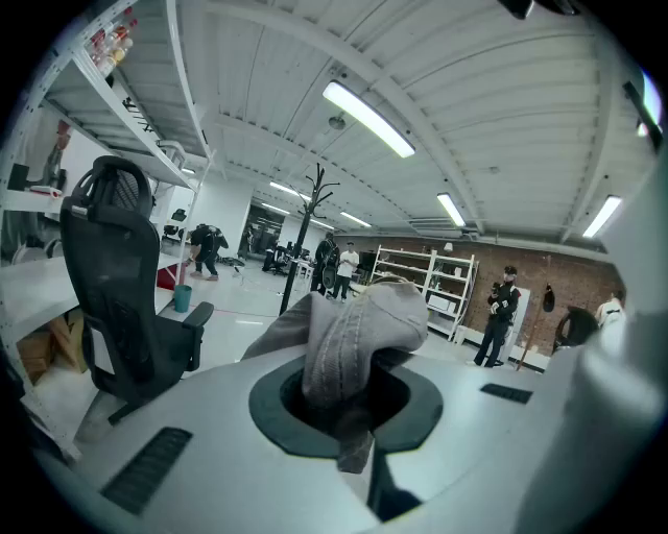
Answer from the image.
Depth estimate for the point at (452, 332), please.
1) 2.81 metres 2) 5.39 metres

1) 2.81 metres

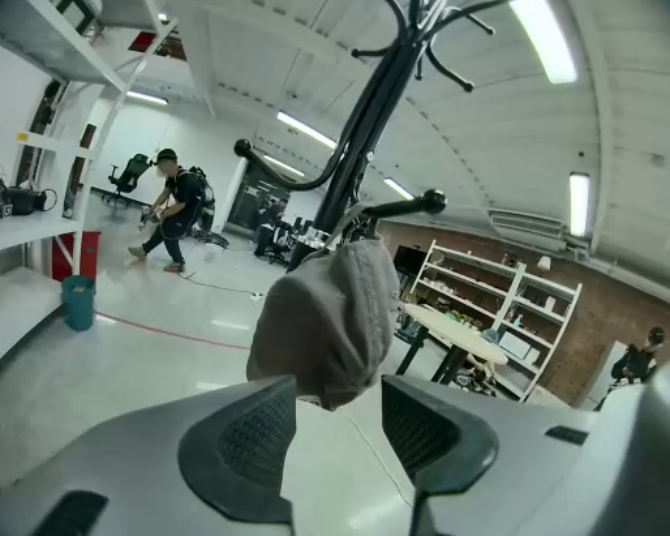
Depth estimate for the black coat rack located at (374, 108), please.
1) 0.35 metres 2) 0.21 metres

2) 0.21 metres

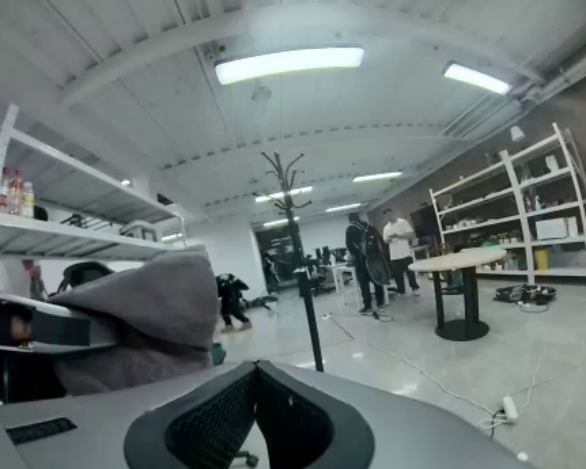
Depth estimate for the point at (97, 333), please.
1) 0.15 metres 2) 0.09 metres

2) 0.09 metres

